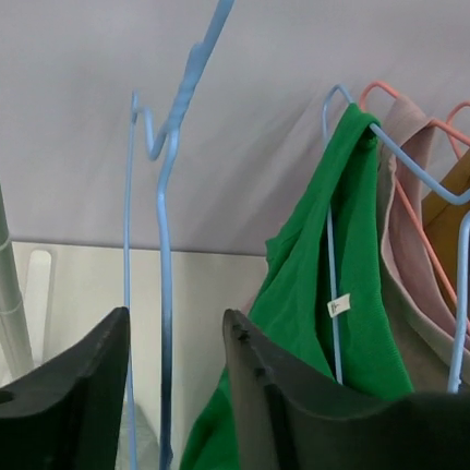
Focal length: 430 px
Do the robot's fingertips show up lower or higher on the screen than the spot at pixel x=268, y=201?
Lower.

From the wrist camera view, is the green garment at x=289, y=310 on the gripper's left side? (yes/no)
No.

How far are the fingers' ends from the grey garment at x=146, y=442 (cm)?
Approximately 41.1 cm.

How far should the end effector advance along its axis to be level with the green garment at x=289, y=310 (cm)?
Approximately 12.5 cm.

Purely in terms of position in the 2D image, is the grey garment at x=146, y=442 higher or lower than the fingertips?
Lower.

